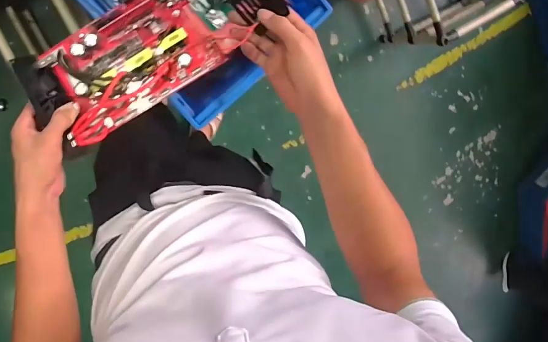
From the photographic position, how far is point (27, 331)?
1.098ft

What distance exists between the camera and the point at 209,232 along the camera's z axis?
1.356 ft

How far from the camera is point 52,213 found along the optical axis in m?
0.359

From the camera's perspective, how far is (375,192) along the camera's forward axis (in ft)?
1.368

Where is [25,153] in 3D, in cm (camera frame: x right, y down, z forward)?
(-25.8, -1.3, 33.5)

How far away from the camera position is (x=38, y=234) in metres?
0.342

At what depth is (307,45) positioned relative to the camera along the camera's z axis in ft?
1.269

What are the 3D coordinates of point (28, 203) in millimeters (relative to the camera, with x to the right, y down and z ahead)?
(-253, 43, 339)

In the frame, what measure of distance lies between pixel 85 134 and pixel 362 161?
31.0 centimetres

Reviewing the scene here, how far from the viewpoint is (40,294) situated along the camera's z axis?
342 millimetres

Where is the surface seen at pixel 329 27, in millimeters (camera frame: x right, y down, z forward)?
(240, -529, 1385)

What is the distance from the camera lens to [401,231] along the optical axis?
428mm

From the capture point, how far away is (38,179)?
1.112 feet
